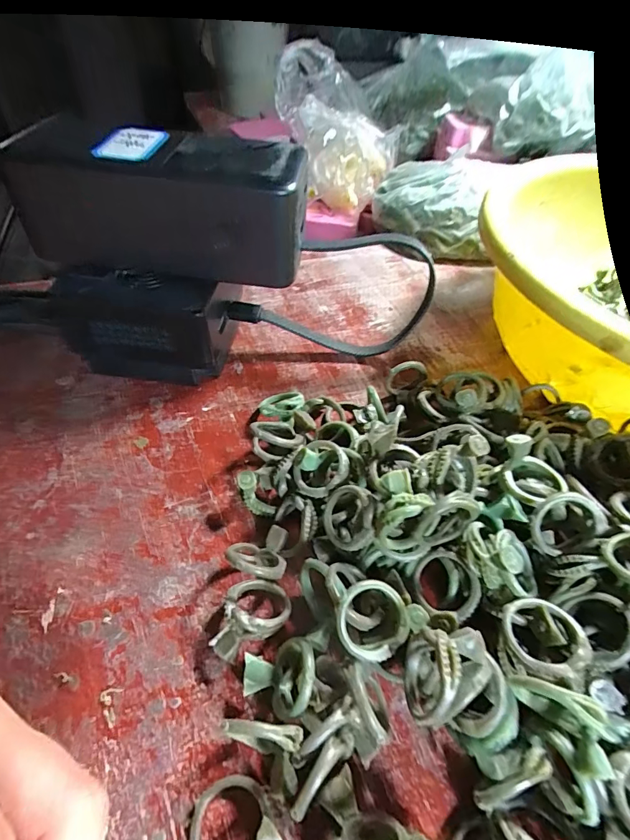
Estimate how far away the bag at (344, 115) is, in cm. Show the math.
Edge pixels: (279, 60), (382, 180)
Physical size ≈ 13.3 cm
Size in the image = √((382 − 279)² + (180 − 60)²) = 158 px
Focal length ≈ 430 px
Distance = focal length × physical size / size in the image = 430 × 13.3 / 158 = 36.2 cm
